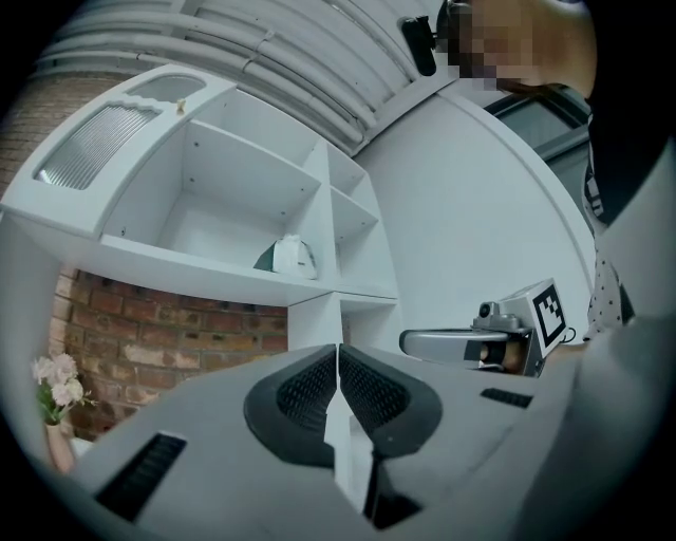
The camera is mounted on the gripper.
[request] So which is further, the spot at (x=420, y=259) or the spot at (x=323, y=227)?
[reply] spot at (x=420, y=259)
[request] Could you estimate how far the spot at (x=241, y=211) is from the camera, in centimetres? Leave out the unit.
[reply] 48.0
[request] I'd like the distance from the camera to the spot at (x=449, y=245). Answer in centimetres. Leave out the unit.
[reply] 69.6
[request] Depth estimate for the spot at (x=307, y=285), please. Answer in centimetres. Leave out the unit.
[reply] 29.3
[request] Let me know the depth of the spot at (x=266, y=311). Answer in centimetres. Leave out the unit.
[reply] 51.0
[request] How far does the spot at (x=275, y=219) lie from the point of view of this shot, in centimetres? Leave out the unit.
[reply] 55.8
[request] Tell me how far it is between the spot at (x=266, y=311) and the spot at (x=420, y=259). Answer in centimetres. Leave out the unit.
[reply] 77.5
